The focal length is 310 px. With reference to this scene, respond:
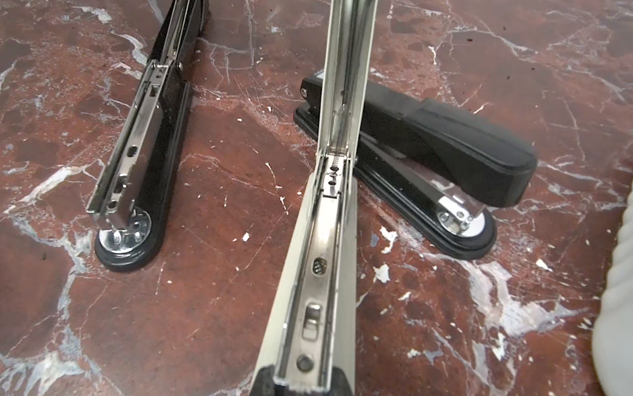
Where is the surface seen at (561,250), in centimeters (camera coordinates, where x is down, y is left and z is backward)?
(3.0, -14.7, -19.6)

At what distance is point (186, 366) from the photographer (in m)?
0.147

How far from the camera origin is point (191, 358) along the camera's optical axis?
0.149m

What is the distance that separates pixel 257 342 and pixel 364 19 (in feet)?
0.507

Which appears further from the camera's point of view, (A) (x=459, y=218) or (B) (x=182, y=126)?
(B) (x=182, y=126)

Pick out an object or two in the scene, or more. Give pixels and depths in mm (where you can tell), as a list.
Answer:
- closed black stapler (437, 139): 159 mm
- long opened chrome stapler rail (324, 234)

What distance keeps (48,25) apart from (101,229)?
278 mm

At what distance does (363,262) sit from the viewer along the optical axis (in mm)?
182

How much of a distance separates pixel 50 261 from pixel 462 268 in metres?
0.242

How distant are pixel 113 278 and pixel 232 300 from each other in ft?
0.230

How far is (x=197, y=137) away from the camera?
22.7 cm

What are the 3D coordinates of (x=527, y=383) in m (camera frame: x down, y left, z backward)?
(0.084, -0.102, -0.155)

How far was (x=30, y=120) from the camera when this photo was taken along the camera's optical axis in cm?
22.8

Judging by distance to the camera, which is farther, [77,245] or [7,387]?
[77,245]

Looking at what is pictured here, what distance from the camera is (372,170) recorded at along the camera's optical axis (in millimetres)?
208

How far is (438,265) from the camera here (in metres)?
0.185

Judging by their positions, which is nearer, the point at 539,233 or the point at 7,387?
the point at 7,387

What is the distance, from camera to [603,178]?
22.8 centimetres
